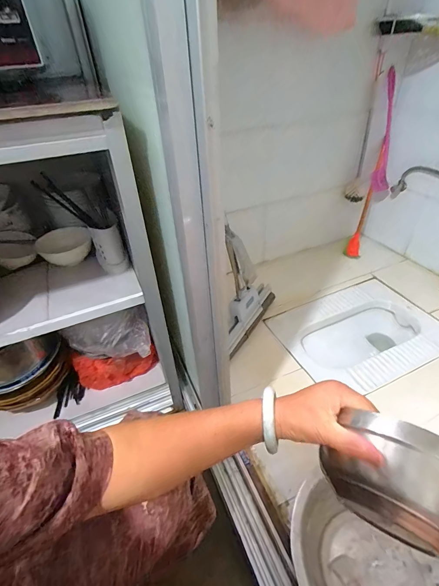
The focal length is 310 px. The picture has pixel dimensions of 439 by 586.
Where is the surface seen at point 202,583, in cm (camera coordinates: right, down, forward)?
(-3.6, 61.4, 65.0)

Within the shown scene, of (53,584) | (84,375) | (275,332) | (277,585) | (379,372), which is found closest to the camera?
(53,584)

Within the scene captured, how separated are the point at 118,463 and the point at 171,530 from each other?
0.486 ft

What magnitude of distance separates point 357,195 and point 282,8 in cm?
79.5

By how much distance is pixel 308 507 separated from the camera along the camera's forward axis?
632 mm

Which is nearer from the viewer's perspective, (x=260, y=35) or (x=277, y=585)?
(x=277, y=585)

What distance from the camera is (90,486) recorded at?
1.027ft

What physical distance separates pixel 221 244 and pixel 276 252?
1.660ft

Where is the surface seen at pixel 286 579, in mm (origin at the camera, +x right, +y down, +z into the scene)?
(128, 546, 587)

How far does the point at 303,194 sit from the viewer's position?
1.33 meters

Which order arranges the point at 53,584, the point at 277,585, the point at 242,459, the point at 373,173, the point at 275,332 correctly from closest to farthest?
the point at 53,584
the point at 277,585
the point at 242,459
the point at 275,332
the point at 373,173

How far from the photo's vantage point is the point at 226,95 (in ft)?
2.86

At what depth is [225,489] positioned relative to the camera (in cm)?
68.7

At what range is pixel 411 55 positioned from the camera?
105.1 cm

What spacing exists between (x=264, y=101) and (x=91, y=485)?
1.07m

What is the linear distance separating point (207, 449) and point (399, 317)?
1127 mm

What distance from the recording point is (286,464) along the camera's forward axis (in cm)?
81.0

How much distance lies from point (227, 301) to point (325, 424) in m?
0.73

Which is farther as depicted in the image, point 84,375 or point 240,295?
point 240,295

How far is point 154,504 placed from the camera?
1.230 ft

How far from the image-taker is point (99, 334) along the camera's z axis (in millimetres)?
763

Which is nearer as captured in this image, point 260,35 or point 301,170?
point 260,35

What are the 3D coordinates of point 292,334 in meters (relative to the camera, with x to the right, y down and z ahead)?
(0.269, 0.151, 1.128)
